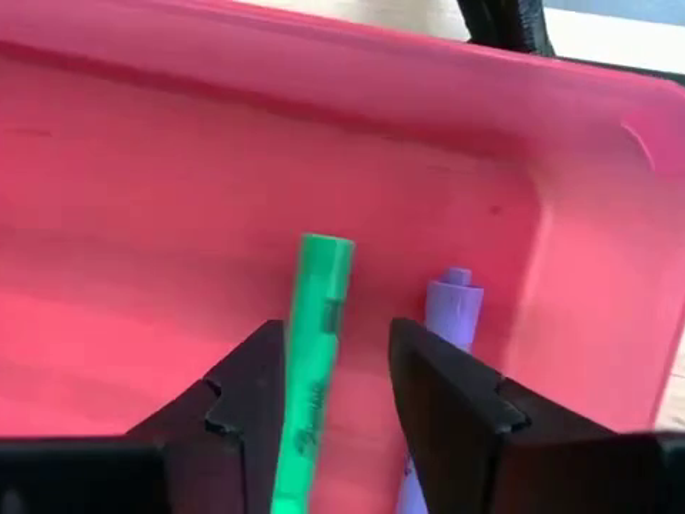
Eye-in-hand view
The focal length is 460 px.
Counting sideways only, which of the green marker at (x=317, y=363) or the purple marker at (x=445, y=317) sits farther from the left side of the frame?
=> the purple marker
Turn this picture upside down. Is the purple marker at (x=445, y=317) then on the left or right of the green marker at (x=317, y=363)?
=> left
